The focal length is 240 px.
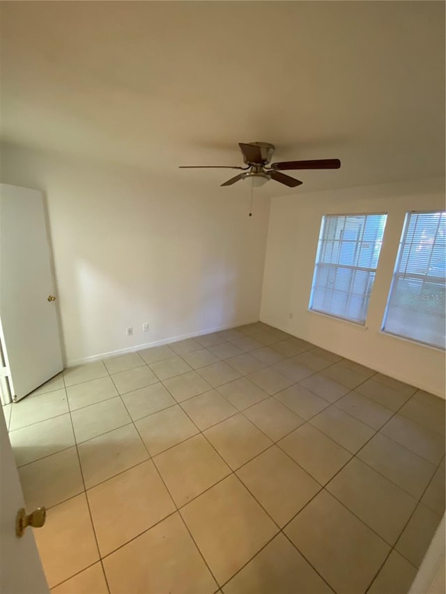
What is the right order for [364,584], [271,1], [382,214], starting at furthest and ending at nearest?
[382,214], [364,584], [271,1]

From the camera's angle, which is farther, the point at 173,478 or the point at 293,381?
the point at 293,381

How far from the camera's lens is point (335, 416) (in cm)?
240

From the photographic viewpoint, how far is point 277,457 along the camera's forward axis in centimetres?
191

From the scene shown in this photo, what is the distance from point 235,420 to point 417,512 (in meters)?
1.37

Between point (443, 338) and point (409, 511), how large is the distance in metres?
1.95

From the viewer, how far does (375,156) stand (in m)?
2.11

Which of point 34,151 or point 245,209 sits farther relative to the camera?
point 245,209

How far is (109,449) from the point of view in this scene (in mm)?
1906

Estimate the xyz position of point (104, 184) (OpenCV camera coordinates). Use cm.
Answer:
(-138, -131, 281)

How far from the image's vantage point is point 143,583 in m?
1.19

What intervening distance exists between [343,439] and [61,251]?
11.3ft

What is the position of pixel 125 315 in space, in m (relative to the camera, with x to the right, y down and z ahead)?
(-1.33, 0.26, 3.30)

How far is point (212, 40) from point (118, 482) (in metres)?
2.52

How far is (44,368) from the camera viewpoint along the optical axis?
8.63 feet

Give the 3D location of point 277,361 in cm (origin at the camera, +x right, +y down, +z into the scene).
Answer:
(77, 91, 336)

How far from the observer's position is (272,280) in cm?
457

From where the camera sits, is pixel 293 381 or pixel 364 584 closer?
pixel 364 584

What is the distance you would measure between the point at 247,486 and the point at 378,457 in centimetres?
114

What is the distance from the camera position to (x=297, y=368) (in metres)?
3.21

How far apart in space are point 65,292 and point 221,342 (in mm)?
2271

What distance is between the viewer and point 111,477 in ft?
5.56

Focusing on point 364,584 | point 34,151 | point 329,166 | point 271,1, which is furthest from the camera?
point 34,151
